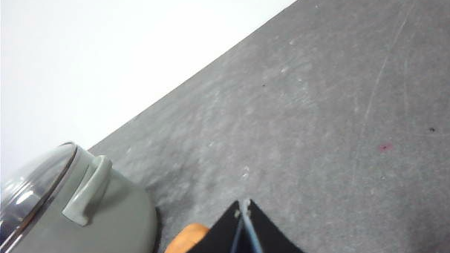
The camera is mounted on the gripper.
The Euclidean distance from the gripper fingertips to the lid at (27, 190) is 43 cm.
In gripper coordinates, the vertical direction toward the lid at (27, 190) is down.
